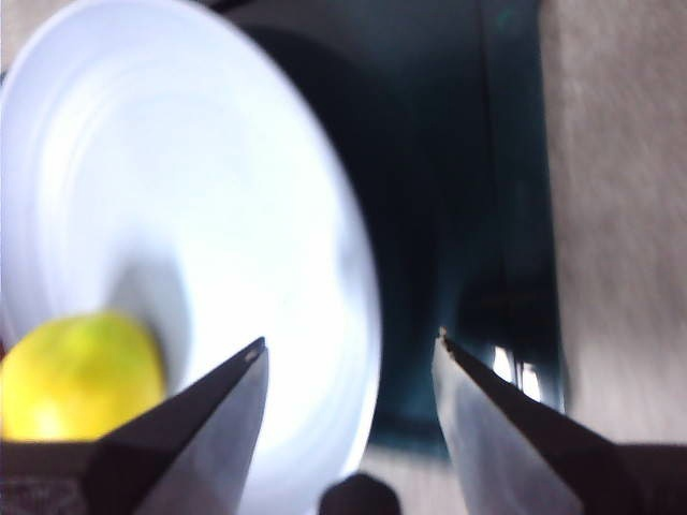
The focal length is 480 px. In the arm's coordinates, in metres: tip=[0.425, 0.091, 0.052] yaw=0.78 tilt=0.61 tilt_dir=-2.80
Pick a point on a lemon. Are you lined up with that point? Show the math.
Lemon: pixel (74, 376)
Going straight down, the gripper lands at: (371, 363)
Gap right in the image ≈ -0.105 m
Gap up in the image ≈ -0.018 m
Image right, in the arm's axes = (cos(yaw), sin(yaw)) = (cos(0.78), sin(0.78)) = (0.711, 0.703)
Image up, in the arm's axes = (-sin(yaw), cos(yaw)) = (-0.703, 0.711)
Move = gap right × image right + gap up × image up = -0.105 × (0.711, 0.703) + (-0.018) × (-0.703, 0.711) = (-0.062, -0.087) m
Target = tip + move = (0.425, 0.091) + (-0.062, -0.087) = (0.363, 0.004) m
Distance to move = √((-0.062)² + (-0.087)²) = 0.107 m
Lined up (within 0.02 m)? 0.107 ≥ 0.02, so no
